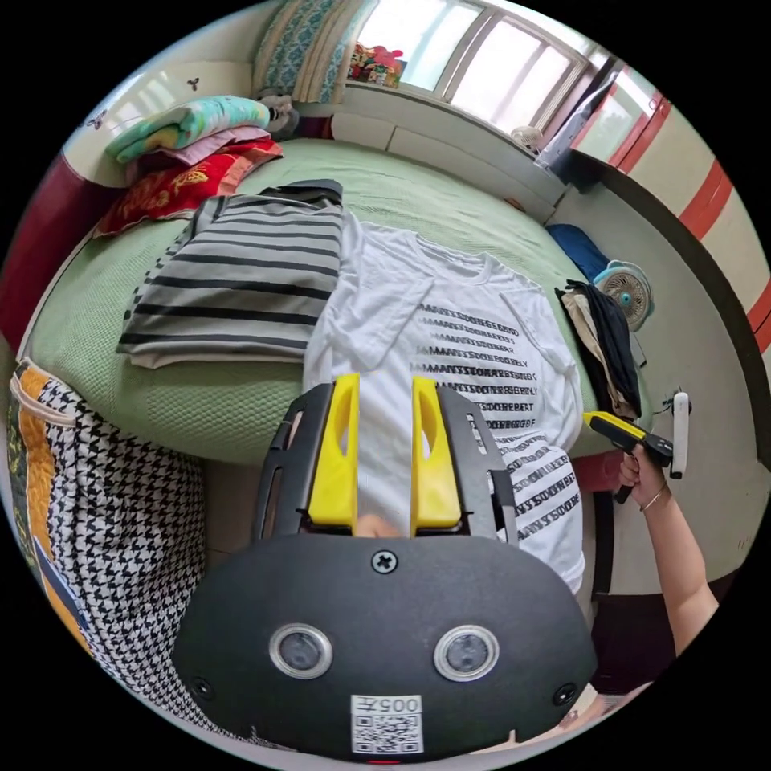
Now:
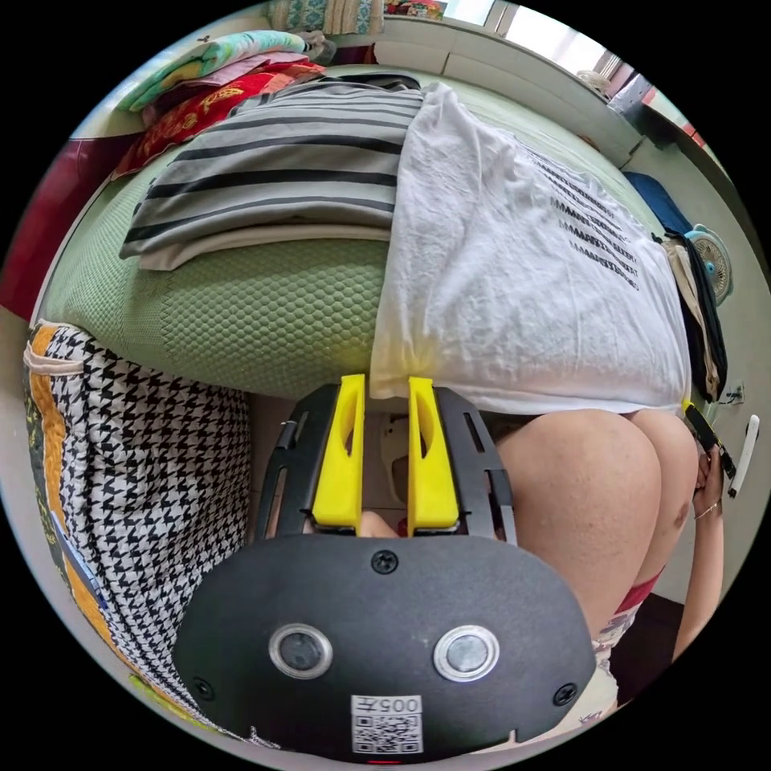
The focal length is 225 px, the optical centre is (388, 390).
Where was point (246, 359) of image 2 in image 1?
[208, 438]
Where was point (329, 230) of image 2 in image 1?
[258, 358]
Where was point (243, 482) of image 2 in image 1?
[199, 538]
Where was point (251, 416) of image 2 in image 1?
[205, 479]
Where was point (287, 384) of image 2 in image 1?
[235, 455]
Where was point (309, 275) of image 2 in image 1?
[246, 387]
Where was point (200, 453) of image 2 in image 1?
[163, 507]
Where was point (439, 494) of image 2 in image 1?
moved
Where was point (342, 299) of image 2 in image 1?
[266, 404]
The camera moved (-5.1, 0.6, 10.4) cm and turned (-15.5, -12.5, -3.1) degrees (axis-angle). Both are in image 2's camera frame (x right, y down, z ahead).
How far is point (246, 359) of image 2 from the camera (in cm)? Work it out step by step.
Match in image 1: (208, 438)
Lens distortion: too large to triangulate
Depth by eye ≈ 15.6 cm
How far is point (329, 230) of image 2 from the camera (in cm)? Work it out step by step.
Match in image 1: (258, 358)
Lens distortion: too large to triangulate
Depth by eye ≈ 13.2 cm
